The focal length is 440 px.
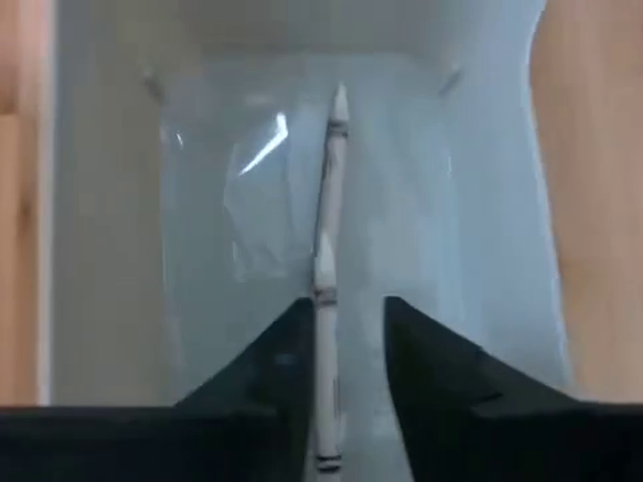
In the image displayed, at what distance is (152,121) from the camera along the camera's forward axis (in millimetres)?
173

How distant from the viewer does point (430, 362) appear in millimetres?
73

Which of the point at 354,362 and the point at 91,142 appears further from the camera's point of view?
the point at 354,362

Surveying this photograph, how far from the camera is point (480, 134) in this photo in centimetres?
17.9

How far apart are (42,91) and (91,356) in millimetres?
129

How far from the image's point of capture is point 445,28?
0.18 m

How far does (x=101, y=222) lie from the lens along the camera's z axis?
0.13 m

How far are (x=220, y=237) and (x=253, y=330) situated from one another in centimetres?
4.0

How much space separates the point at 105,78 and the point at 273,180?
73 millimetres

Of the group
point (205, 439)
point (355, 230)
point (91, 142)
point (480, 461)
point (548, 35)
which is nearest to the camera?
point (205, 439)

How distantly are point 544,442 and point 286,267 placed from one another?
0.14 metres

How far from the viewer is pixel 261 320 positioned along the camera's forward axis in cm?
17.2

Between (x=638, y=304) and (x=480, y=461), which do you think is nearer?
(x=480, y=461)

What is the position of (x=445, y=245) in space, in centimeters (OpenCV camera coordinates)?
(5.3, 0.2, 18.8)

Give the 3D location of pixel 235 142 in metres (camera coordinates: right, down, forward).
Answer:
(-0.037, -0.042, 0.185)

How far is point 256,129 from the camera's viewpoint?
0.19m

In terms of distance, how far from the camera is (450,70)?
0.19 metres

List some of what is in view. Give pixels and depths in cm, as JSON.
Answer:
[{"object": "grey crayon", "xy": [330, 228], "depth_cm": 17.7}]
